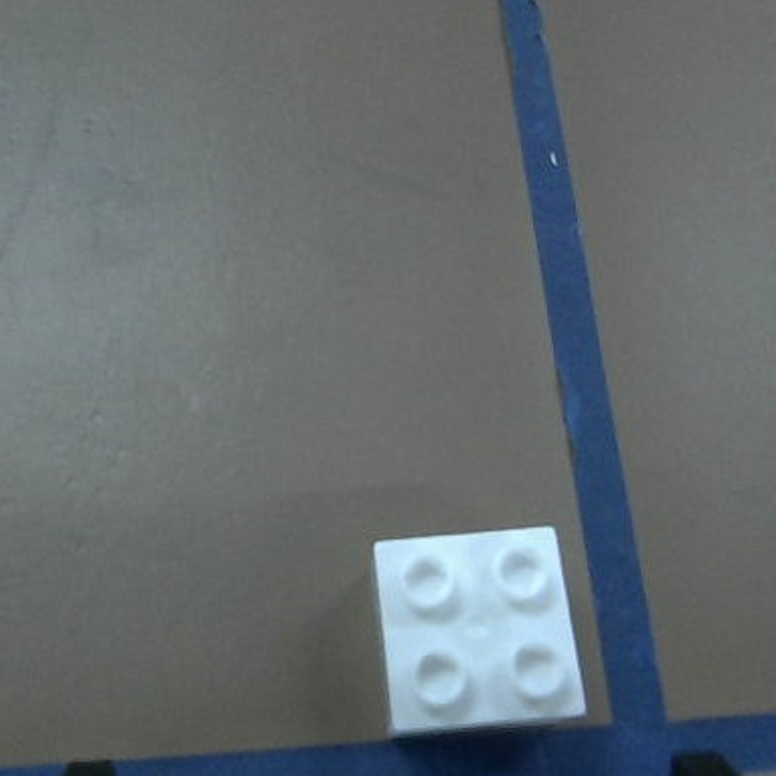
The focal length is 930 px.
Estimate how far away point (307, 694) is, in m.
0.173
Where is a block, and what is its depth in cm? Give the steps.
Position in the image: (472, 606)
Endpoints: (469, 533), (488, 725)
Apparent size = √((488 − 469)² + (725 − 533)²) = 193 px
Physical size ≈ 3.2 cm
Distance = focal length × physical size ÷ apparent size = 930 × 3.2 ÷ 193 = 15.4 cm
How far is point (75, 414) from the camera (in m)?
0.192
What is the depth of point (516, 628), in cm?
15.6
